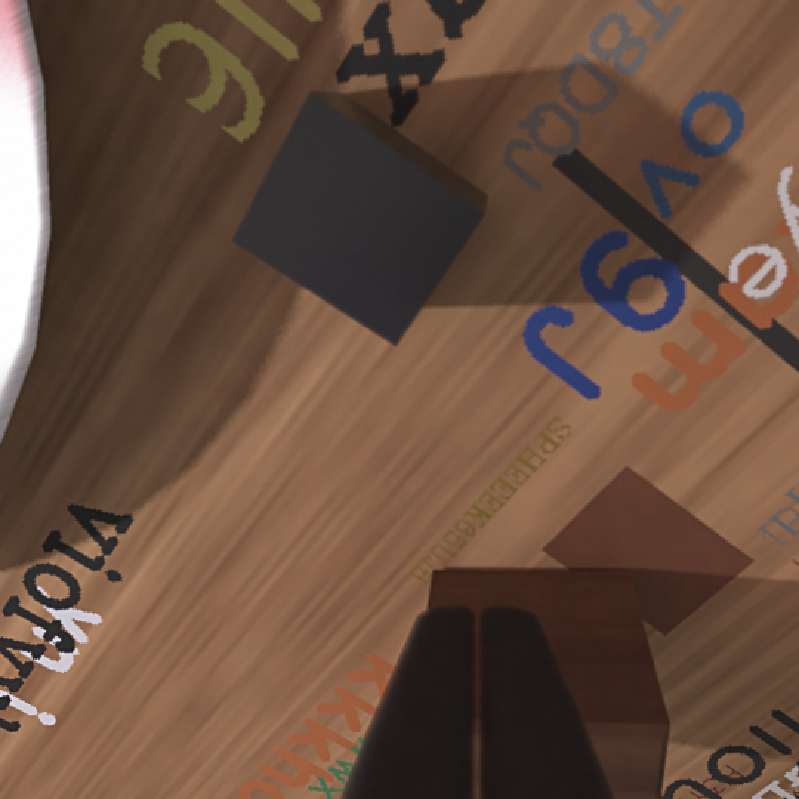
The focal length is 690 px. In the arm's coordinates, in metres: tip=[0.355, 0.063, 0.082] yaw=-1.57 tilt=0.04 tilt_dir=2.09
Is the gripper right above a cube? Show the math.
Cube: at (588, 659)
Going straight down, the gripper lands at: (487, 406)
Gap right in the picture ≈ 0.019 m
Gap up in the picture ≈ -0.039 m
Picture right, in the arm's axes = (cos(yaw), sin(yaw)) = (cos(-1.57), sin(-1.57)) = (0.001, -1.000)
Picture up, in the arm's axes = (-sin(yaw), cos(yaw)) = (1.000, 0.001)
Move = gap right × picture right + gap up × picture up = 0.019 × (0.001, -1.000) + (-0.039) × (1.000, 0.001) = (-0.039, -0.019) m
New position = tip + move = (0.355, 0.063) + (-0.039, -0.019) = (0.316, 0.044) m
Distance to move = √((-0.039)² + (-0.019)²) = 0.043 m
Lined up (within 0.02 m)? 0.043 ≥ 0.02, so no
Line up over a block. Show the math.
Block: at (360, 215)
Going straight down, the gripper lands at: (487, 406)
Gap right in the picture ≈ -0.020 m
Gap up in the picture ≈ 0.042 m
Picture right, in the arm's axes = (cos(yaw), sin(yaw)) = (cos(-1.57), sin(-1.57)) = (0.001, -1.000)
Picture up, in the arm's axes = (-sin(yaw), cos(yaw)) = (1.000, 0.001)
Move = gap right × picture right + gap up × picture up = -0.020 × (0.001, -1.000) + 0.042 × (1.000, 0.001) = (0.042, 0.020) m
New position = tip + move = (0.355, 0.063) + (0.042, 0.020) = (0.397, 0.083) m
Distance to move = √(0.042² + 0.020²) = 0.047 m
Already lined up (within 0.02 m)? 0.047 ≥ 0.02, so no
